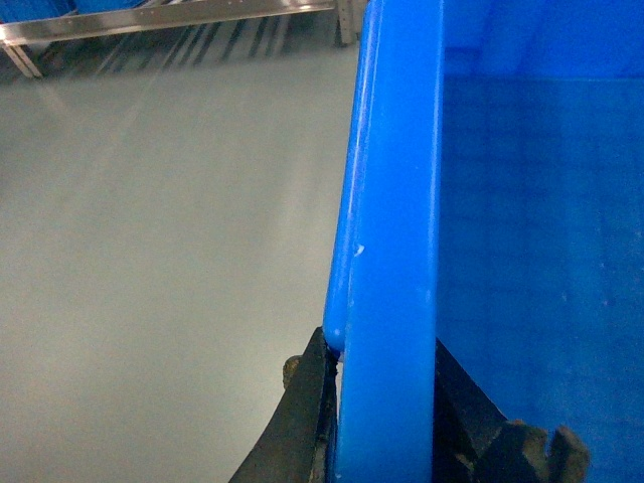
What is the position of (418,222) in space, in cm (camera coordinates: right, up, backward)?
(1.5, 0.5, -7.1)

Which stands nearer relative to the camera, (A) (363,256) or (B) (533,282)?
(A) (363,256)

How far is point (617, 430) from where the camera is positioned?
0.194m

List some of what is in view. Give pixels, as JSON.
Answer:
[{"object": "metal shelf rail", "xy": [172, 18]}]

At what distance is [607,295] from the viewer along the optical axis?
21.7 centimetres

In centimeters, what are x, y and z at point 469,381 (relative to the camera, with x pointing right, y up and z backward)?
(2.5, -2.3, -7.2)

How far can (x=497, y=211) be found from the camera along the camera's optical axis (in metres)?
0.237

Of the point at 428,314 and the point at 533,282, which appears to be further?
the point at 533,282

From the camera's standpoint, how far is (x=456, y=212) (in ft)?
0.797

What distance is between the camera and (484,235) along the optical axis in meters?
0.235

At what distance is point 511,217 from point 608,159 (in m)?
0.070

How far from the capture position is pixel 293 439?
0.216 feet

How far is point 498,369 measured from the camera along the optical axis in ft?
0.679

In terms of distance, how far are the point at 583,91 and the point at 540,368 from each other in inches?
6.93

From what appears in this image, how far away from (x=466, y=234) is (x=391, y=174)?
177mm

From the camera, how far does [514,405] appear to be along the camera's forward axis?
202 millimetres

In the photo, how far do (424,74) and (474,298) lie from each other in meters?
0.168
